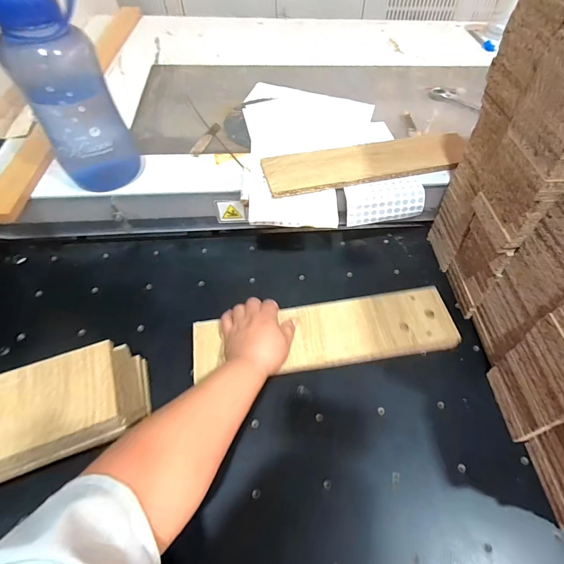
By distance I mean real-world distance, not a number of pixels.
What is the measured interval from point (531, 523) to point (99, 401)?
49.7 centimetres

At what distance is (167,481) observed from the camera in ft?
0.921

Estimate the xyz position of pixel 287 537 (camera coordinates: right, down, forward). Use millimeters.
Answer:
(7, 281, 378)

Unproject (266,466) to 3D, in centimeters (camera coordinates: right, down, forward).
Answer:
(-1.6, 22.3, 41.6)

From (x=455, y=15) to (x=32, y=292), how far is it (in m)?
2.612

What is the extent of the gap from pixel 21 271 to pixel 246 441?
0.486m

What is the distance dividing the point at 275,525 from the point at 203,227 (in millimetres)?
440

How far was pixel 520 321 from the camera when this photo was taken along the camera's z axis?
16.06 inches

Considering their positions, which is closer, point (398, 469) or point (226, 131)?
point (398, 469)

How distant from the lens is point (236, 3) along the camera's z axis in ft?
6.309

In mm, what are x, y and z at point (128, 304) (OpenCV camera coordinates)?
(-240, 36, 564)

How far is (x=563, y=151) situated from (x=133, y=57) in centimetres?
89.5

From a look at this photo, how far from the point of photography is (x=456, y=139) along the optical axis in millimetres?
603

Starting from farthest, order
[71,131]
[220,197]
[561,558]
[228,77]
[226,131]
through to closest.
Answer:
[228,77], [226,131], [220,197], [71,131], [561,558]

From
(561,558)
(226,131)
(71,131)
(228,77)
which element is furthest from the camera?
(228,77)

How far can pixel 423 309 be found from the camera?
20.03 inches

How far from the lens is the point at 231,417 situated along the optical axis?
348 millimetres

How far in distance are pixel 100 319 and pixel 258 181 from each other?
32.5 centimetres

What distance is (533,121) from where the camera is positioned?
0.338 metres

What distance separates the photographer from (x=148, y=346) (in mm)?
510

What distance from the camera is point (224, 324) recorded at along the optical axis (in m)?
0.478

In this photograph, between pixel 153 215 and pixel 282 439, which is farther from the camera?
pixel 153 215

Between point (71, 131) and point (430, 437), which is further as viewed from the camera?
point (71, 131)
